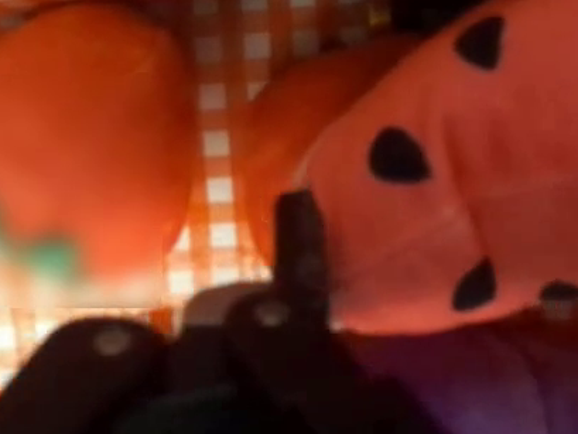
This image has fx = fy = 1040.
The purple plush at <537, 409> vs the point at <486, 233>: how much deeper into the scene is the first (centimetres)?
5.9 cm
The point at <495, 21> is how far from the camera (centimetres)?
13.6 cm
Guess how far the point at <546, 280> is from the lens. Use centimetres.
13.7 cm
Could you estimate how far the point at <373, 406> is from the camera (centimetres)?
10.0 cm
